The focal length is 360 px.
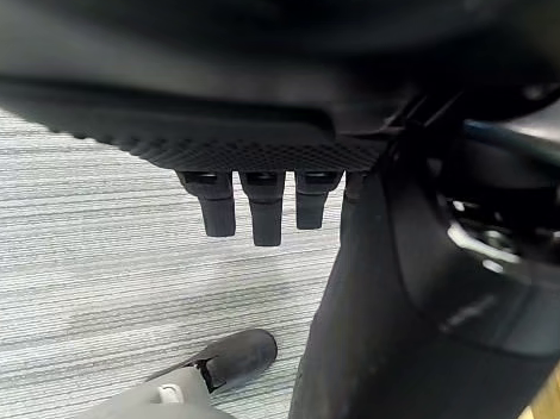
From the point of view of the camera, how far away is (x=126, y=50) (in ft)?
0.169

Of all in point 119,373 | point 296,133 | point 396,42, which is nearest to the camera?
point 396,42

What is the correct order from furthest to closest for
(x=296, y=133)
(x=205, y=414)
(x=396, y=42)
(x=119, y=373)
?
1. (x=119, y=373)
2. (x=205, y=414)
3. (x=296, y=133)
4. (x=396, y=42)

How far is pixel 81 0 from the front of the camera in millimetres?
46

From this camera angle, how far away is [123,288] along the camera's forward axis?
0.548m

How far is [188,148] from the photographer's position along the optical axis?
79mm

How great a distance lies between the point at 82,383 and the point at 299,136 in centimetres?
59.3

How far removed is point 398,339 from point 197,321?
20.97 inches

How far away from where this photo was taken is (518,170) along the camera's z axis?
59 mm

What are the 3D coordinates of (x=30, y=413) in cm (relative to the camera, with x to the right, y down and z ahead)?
(-34.1, 28.0, 51.1)

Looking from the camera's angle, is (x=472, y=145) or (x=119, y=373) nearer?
(x=472, y=145)

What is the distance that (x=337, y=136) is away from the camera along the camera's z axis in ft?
0.231

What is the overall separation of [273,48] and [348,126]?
0.021 m

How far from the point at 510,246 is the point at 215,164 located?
2.70 inches

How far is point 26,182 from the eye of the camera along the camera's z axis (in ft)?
1.843

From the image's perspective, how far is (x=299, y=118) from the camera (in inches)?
2.45

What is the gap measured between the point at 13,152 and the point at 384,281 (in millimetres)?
665

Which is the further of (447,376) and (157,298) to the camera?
(157,298)

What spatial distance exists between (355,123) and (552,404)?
2.034 feet

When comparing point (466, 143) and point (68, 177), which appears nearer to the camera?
point (466, 143)

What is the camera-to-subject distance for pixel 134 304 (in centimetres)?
54.5

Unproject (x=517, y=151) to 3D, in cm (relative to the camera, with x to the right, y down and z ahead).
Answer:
(3.9, -1.0, 5.8)

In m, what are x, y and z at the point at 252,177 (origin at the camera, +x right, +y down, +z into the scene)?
(-0.010, -0.011, 0.126)
